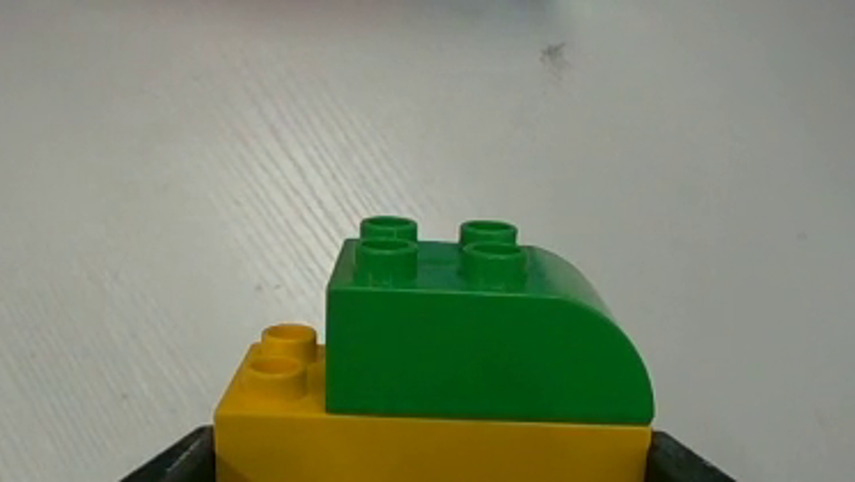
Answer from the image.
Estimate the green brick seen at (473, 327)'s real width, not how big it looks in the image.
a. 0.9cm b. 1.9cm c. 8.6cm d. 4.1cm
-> d
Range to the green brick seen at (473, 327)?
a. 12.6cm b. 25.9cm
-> a
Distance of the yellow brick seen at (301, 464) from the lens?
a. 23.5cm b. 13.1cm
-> b
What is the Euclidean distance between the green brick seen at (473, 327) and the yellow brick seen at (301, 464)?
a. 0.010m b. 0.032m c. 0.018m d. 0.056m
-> b
